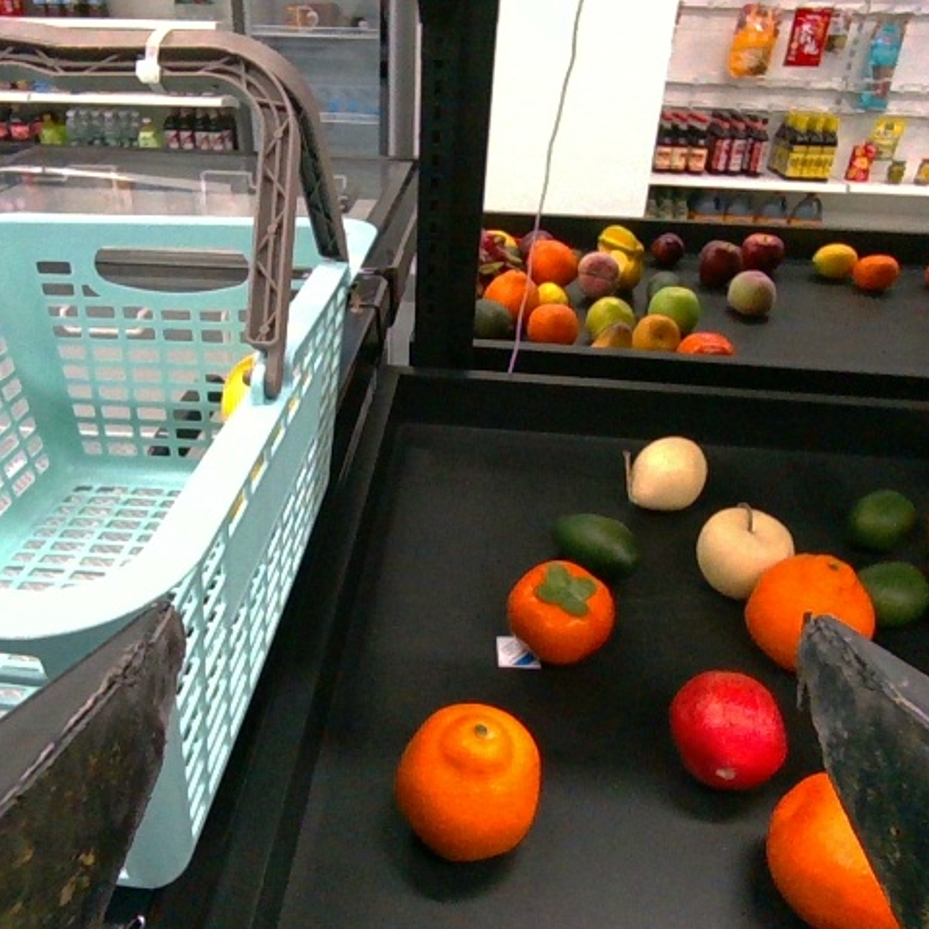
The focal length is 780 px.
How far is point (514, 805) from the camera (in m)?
0.459
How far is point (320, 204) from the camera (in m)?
0.349
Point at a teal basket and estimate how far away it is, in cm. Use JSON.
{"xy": [24, 464], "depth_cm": 54.0}
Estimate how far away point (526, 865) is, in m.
0.484
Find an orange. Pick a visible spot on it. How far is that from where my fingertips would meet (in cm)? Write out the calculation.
Where the fingertips would meet: pixel (490, 634), depth ≈ 10.2 cm
Orange: pixel (468, 768), depth ≈ 45.7 cm
Ahead = object depth - fingertip depth = 45.7 - 10.2 = 35.5 cm
Right of the fingertips ≈ 1.8 cm
Down from the fingertips ≈ 15.5 cm
Straight-line distance = sqrt(ahead^2 + right^2 + down^2) = sqrt(35.5^2 + 1.8^2 + 15.5^2) = 38.8 cm
